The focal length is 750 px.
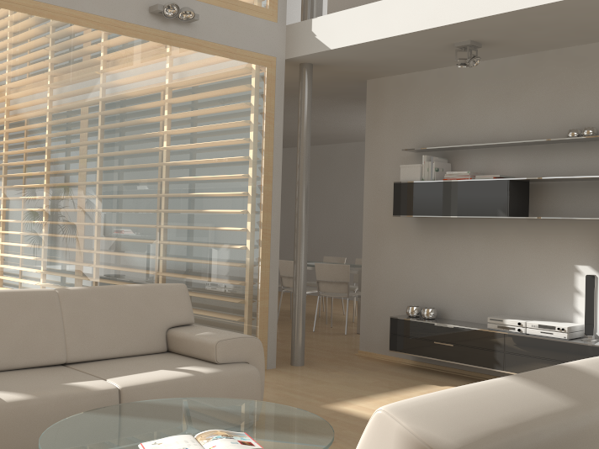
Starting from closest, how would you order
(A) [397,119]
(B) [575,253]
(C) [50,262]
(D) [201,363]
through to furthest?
(D) [201,363], (C) [50,262], (B) [575,253], (A) [397,119]

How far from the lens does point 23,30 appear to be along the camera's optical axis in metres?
5.04

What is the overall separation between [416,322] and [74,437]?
3.83 m

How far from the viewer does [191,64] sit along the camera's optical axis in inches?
233

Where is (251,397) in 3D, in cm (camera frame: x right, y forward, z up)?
(-28, 437, -100)

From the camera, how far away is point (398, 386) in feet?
19.3

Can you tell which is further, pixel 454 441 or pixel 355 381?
pixel 355 381

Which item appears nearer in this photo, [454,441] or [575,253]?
[454,441]

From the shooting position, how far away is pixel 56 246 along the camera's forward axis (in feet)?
17.1

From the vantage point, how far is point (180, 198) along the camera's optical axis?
5866 millimetres

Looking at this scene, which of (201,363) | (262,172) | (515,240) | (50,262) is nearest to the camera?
(201,363)

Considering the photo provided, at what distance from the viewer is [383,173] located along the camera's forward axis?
712 cm

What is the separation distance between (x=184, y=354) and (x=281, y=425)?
1469 millimetres

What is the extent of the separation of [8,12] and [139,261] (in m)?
1.93

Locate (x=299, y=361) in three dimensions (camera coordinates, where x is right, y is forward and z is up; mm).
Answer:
(-1, 6641, -1209)

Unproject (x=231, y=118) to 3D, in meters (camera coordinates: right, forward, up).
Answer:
(-0.55, 6.18, 0.87)

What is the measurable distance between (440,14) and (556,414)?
3.95m

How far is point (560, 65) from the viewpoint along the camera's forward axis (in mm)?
5734

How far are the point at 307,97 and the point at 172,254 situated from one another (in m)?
1.90

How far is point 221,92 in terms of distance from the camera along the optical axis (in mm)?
6102

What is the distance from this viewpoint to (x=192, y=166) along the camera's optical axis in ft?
19.5

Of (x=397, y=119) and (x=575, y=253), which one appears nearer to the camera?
(x=575, y=253)

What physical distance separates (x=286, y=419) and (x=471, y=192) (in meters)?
3.20
